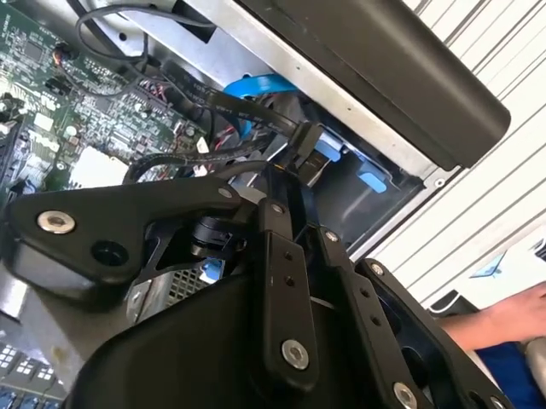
Q: distance between the point at pixel x=84, y=110 and the surface at x=57, y=239? Round it.
=> ~27 centimetres
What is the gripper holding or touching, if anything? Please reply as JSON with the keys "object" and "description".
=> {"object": "cable connector", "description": "a black connector on a black cable, at the tips of the gripper's fingers"}
In terms of distance to the camera, which is greater: the surface at x=339, y=135 or the surface at x=16, y=256?
=> the surface at x=339, y=135
Which object, the surface at x=57, y=239 or the point at pixel x=84, y=110, has more distance to the camera?
=> the point at pixel x=84, y=110
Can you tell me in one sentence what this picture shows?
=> A black gripper reaches into an open computer or server case with a green circuit board, cables and blue plastic parts inside, while a person's arm is visible off to the right.
